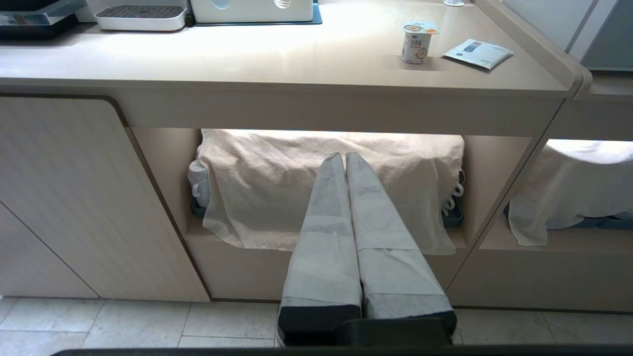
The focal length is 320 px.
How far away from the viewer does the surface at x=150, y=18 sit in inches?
Judging by eye, the surface at x=150, y=18 is 27.7 inches from the camera.

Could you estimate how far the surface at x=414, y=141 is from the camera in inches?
The depth of the surface at x=414, y=141 is 35.0 inches.

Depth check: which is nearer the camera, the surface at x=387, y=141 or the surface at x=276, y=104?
In the depth comparison of the surface at x=387, y=141 and the surface at x=276, y=104, the closer one is the surface at x=276, y=104.

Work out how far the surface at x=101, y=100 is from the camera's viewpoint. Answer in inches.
The camera's distance to the surface at x=101, y=100 comes out to 22.9 inches.

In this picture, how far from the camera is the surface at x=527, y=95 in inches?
Along the camera's viewing axis, the surface at x=527, y=95 is 22.0 inches out.

